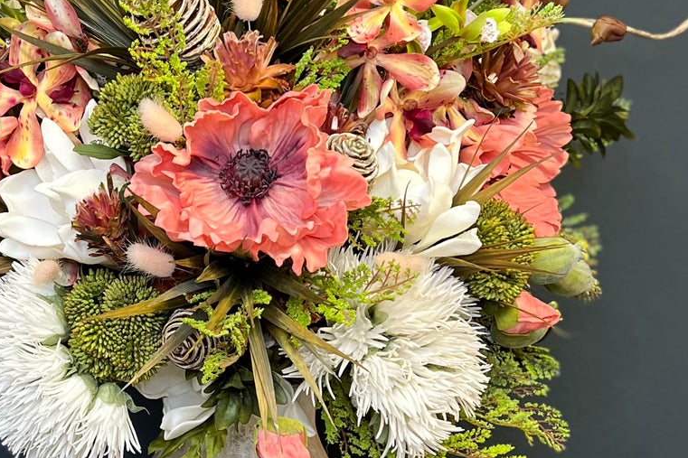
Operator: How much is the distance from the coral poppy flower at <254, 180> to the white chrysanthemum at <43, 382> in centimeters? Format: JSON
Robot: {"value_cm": 19}
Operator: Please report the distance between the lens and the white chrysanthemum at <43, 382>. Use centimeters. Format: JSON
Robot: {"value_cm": 99}
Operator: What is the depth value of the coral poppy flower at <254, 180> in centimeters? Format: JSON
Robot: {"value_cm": 94}
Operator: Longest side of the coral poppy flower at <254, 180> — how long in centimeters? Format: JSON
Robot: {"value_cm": 14}
